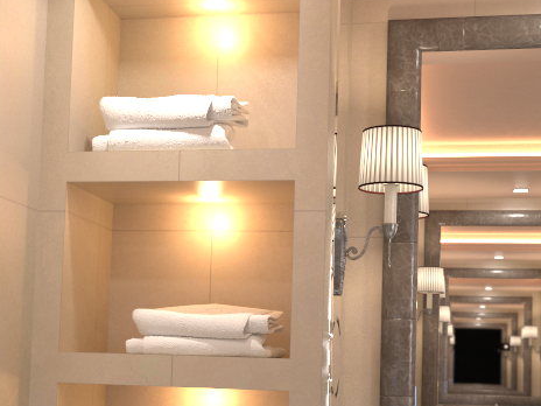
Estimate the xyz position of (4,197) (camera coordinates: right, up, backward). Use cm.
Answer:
(-65, 1, -250)

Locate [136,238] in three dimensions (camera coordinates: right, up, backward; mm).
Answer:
(-394, -105, -3037)

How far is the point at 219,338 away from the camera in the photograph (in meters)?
2.61

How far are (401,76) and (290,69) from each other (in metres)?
0.32

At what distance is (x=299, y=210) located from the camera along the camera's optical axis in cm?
258

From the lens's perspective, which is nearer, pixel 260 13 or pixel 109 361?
pixel 109 361

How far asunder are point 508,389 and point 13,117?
60.1 inches

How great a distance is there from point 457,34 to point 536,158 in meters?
0.42

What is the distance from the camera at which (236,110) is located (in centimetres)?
274

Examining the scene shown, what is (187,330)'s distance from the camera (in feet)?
8.61

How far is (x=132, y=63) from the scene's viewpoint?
3.13m

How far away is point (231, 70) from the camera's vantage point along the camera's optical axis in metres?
3.07

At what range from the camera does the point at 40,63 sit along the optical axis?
8.98 feet

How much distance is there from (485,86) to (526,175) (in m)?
0.28

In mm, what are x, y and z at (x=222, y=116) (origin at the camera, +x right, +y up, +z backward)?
(-125, 221, -2681)

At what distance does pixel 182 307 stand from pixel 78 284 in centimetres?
29

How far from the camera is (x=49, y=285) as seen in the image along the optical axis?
2666 mm

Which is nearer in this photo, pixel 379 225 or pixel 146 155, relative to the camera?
pixel 146 155

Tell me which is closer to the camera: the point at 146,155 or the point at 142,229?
the point at 146,155

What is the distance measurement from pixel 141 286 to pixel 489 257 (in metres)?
1.00

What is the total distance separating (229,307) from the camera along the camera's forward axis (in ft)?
9.02
